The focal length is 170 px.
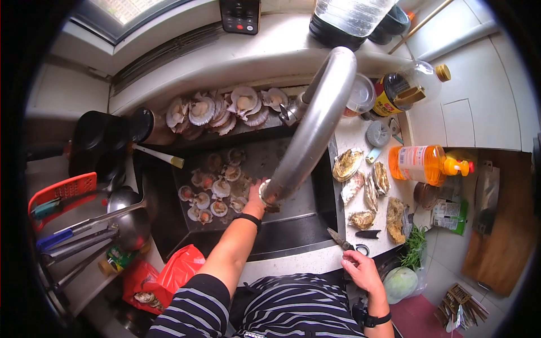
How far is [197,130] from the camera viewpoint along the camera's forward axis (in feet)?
1.261

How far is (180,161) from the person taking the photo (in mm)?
427

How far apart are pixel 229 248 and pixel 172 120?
31.8 cm

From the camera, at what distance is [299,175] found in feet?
0.421

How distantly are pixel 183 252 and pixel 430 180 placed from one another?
0.744 m

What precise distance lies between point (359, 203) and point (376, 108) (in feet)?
0.923

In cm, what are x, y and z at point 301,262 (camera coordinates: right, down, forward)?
(6.5, 26.3, 48.1)

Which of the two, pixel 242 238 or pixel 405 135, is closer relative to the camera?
pixel 242 238

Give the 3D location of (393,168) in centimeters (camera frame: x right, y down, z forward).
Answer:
(35.2, -2.6, 45.0)

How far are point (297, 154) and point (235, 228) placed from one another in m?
0.304

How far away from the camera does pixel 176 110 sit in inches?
13.24

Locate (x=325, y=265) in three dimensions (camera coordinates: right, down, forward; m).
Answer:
(0.146, 0.283, 0.489)

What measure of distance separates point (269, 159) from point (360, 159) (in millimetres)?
364

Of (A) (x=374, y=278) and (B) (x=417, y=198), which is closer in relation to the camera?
(A) (x=374, y=278)

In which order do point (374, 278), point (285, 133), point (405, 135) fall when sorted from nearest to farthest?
point (374, 278), point (405, 135), point (285, 133)

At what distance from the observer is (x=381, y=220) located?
0.481 meters

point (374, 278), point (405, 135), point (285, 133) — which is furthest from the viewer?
point (285, 133)

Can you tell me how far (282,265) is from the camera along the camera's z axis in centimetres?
48.0

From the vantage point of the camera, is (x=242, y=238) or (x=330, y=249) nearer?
(x=242, y=238)

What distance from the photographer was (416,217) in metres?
0.488

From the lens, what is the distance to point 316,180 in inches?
25.94

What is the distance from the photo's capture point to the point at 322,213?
0.677m

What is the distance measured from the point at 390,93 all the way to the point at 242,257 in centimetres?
50.6
